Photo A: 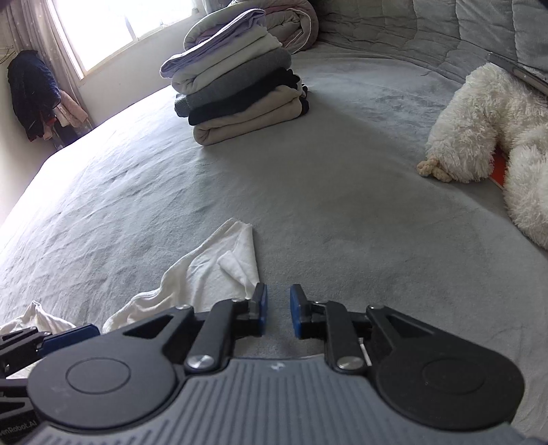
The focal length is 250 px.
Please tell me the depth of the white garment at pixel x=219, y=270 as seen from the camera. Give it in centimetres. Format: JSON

{"answer_cm": 21.6}

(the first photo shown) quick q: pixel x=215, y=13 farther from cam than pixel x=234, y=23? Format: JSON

{"answer": true}

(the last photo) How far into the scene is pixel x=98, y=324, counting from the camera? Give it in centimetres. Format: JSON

{"answer_cm": 21.1}

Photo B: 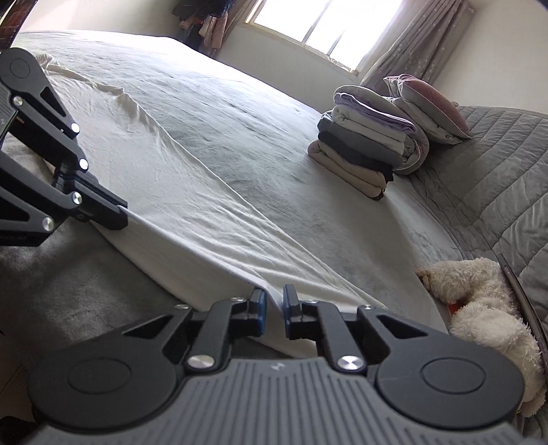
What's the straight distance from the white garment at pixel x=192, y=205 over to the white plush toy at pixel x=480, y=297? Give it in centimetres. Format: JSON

{"answer_cm": 42.0}

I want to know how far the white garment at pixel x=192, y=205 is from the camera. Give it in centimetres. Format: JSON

{"answer_cm": 21.3}

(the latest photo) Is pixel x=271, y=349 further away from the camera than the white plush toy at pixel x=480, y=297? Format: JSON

{"answer": false}

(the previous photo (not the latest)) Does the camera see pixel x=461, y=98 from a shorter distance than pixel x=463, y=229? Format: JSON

{"answer": false}

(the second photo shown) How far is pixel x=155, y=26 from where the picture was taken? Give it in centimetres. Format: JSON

{"answer_cm": 182.7}

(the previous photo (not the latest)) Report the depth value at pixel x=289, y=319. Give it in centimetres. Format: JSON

{"answer_cm": 16.9}

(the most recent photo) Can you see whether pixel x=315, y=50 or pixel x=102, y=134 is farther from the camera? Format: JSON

{"answer": "pixel x=315, y=50"}

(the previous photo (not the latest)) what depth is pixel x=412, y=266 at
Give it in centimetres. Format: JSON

{"answer_cm": 16.6}

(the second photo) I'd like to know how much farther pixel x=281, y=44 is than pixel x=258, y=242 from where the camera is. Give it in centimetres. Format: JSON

{"answer_cm": 202.9}

